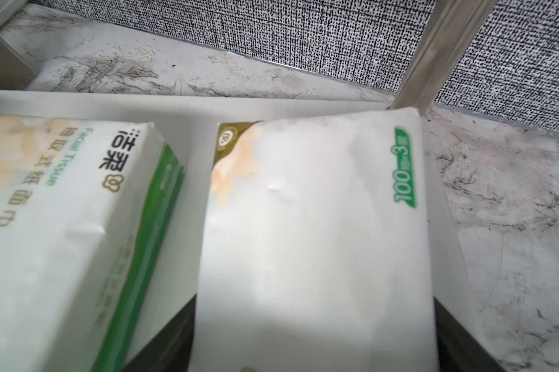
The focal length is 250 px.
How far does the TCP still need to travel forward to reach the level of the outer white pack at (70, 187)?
Around 0.029 metres.
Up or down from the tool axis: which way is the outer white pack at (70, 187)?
Up.
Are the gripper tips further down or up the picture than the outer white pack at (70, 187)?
Down.
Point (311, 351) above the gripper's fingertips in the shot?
No.
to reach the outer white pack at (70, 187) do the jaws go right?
No.
